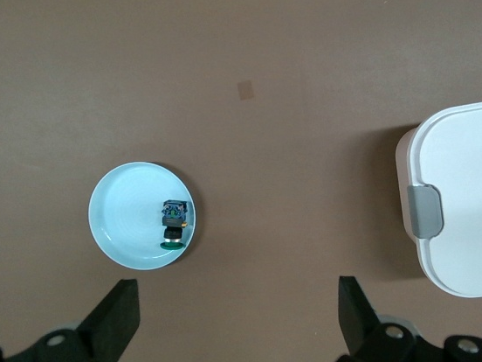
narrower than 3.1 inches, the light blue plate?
nope
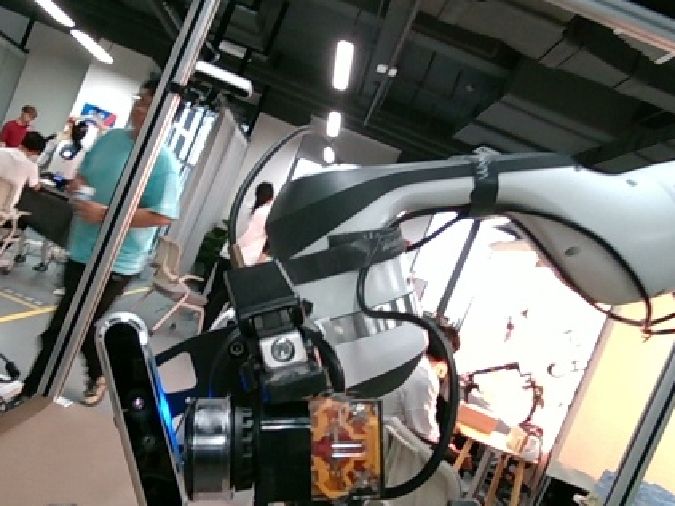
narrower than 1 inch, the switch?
nope
